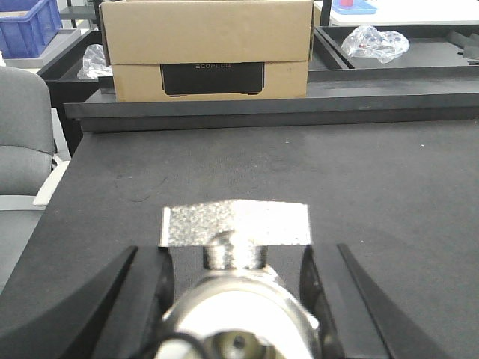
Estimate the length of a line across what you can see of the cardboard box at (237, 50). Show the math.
Actual size: about 47.2 cm
Edges: (108, 50), (309, 50)
Size in pixels = 309 - 108 = 201 px
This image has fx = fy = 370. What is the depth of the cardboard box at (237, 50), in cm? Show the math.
Distance from the camera = focal length * actual size / size in pixels = 370 * 47.2 / 201 = 86.9 cm
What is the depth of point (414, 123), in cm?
98.3
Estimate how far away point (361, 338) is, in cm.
7.4
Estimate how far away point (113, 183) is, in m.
0.77
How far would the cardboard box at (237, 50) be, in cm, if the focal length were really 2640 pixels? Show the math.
Distance from the camera = focal length * actual size / size in pixels = 2640 * 47.2 / 201 = 619.9 cm
